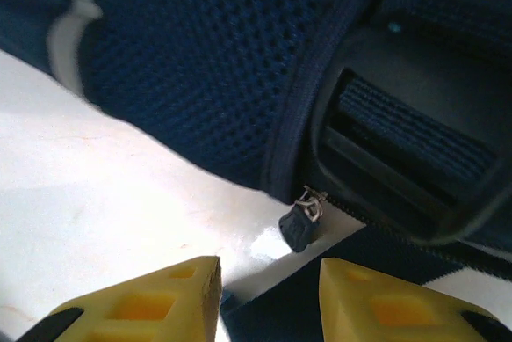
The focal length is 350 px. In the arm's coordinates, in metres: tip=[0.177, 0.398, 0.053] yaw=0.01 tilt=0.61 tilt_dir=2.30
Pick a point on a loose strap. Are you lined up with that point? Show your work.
Loose strap: pixel (373, 251)
Where the gripper would land if lowered straight down: (303, 247)
Offset right in the picture: about 0.023 m
Offset up in the picture: about 0.001 m
Picture right, in the arm's axes = (cos(yaw), sin(yaw)) = (cos(0.01), sin(0.01)) = (1.000, 0.010)
Picture up, in the arm's axes = (-sin(yaw), cos(yaw)) = (-0.010, 1.000)
Move = offset right * picture right + offset up * picture up = 0.023 * (1.000, 0.010) + 0.001 * (-0.010, 1.000) = (0.023, 0.001) m
Goal = tip + move = (0.177, 0.398) + (0.023, 0.001) = (0.200, 0.399) m
Length of the move = sqrt(0.023^2 + 0.001^2) = 0.023 m
Lined up (within 0.02 m)? 0.023 >= 0.02, so no
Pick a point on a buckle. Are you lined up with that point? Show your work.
Buckle: pixel (408, 159)
Where the gripper would land if lowered straight down: (303, 247)
Offset right in the picture: about 0.035 m
Offset up in the picture: about 0.033 m
Picture right, in the arm's axes = (cos(yaw), sin(yaw)) = (cos(0.01), sin(0.01)) = (1.000, 0.010)
Picture up, in the arm's axes = (-sin(yaw), cos(yaw)) = (-0.010, 1.000)
Move = offset right * picture right + offset up * picture up = 0.035 * (1.000, 0.010) + 0.033 * (-0.010, 1.000) = (0.035, 0.033) m
Goal = tip + move = (0.177, 0.398) + (0.035, 0.033) = (0.212, 0.431) m
Length of the move = sqrt(0.035^2 + 0.033^2) = 0.048 m
Lined up (within 0.02 m)? 0.048 >= 0.02, so no
